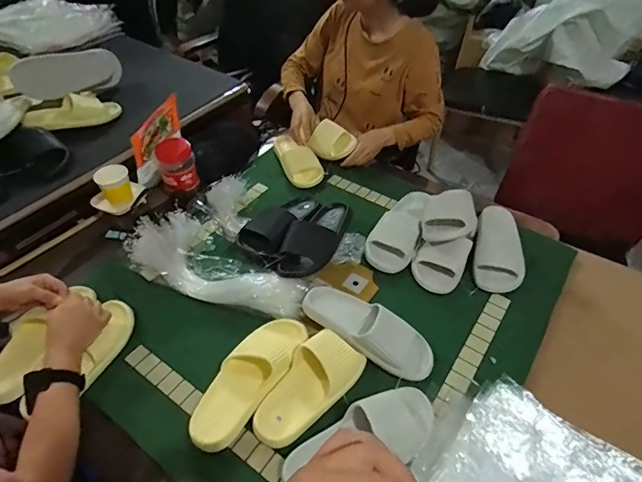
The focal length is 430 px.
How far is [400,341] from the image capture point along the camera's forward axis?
78.8 cm

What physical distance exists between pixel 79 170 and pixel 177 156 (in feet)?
0.715

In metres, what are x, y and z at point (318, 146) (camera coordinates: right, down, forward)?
(-0.007, -0.262, 1.196)

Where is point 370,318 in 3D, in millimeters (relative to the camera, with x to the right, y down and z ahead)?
(92, 145, 807)

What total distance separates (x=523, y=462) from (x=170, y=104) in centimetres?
97.5

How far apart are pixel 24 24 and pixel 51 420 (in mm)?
1277

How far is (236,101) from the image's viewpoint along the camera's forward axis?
126.8cm

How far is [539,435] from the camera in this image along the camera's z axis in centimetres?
65.0

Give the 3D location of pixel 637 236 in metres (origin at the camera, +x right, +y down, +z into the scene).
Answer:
(0.891, -0.013, 1.216)

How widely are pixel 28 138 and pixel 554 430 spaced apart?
117.4cm

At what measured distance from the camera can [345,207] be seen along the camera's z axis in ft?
3.282

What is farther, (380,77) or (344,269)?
(380,77)

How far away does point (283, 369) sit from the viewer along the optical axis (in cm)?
74.7

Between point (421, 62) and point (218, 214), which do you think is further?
point (421, 62)

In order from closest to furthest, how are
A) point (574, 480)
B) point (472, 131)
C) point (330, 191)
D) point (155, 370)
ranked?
1. point (574, 480)
2. point (155, 370)
3. point (330, 191)
4. point (472, 131)

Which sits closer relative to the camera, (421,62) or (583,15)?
(421,62)

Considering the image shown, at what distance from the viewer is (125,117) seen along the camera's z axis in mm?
1155

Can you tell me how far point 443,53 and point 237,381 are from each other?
190.6 centimetres

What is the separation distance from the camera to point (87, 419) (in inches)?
27.66

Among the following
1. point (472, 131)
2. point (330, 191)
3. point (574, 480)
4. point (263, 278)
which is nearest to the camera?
point (574, 480)

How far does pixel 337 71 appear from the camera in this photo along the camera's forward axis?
1.241 metres

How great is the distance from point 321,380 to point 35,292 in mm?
529

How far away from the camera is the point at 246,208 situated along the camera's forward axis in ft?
3.518
